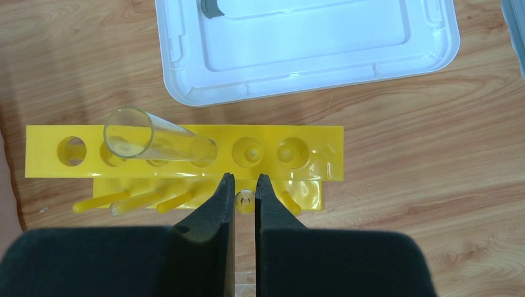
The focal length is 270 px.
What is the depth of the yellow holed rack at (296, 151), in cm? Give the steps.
Actual span ≈ 22.6 cm
Edges: (26, 170), (343, 170)
Span in the image = 343 - 26 = 317 px
Distance = focal length * actual span / span in the image = 270 * 22.6 / 317 = 19.2 cm
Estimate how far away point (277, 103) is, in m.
0.28
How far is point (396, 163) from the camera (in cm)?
27.1
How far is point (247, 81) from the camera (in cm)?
27.6
